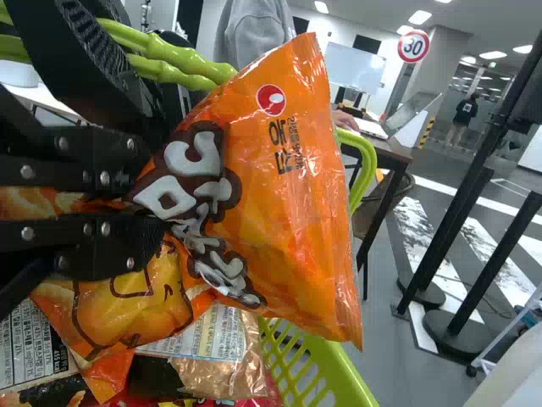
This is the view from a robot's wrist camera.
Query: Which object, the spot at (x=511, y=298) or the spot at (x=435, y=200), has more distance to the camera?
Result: spot at (x=435, y=200)
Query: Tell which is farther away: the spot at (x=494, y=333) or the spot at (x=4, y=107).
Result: spot at (x=494, y=333)
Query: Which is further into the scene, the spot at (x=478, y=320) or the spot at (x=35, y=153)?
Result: spot at (x=478, y=320)
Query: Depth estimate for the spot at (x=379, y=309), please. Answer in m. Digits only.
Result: 1.90
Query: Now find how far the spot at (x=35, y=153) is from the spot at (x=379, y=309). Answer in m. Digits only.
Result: 2.02
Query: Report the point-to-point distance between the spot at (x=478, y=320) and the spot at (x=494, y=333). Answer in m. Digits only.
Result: 0.13
